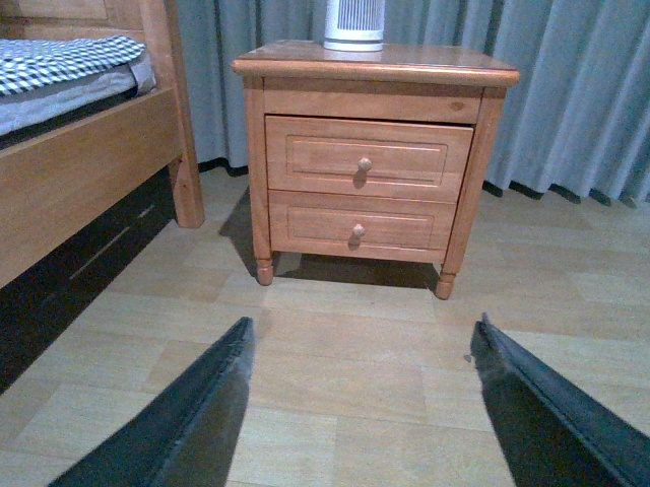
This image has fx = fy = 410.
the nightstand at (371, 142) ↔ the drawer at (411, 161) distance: 8 centimetres
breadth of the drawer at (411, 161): 14 centimetres
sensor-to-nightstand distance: 74 centimetres
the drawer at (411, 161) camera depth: 75 centimetres
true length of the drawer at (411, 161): 37 centimetres
